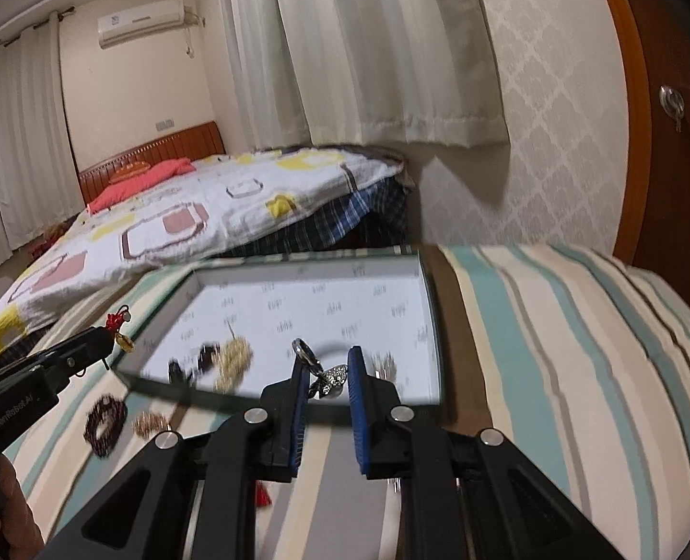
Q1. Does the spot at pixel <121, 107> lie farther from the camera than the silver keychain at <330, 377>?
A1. yep

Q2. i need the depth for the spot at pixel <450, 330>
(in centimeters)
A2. I'd say 27.4 centimeters.

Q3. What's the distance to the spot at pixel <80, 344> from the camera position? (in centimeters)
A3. Close to 11.2 centimeters.

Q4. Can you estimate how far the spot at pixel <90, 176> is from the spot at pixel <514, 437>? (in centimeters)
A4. Estimated: 293.3 centimeters.

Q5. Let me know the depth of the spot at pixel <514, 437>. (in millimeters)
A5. The camera is 166 millimeters from the spot at pixel <514, 437>.

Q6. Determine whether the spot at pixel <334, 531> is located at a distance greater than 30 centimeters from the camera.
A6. nope

